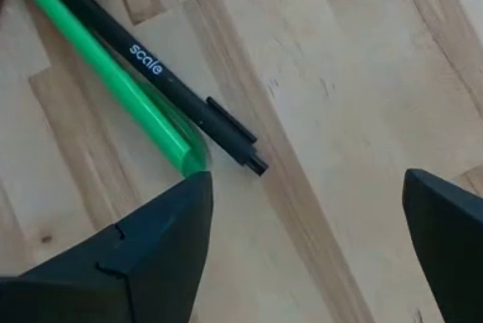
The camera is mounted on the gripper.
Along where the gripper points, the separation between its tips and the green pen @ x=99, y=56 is 9.2 centimetres.
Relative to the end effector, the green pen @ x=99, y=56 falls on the left.
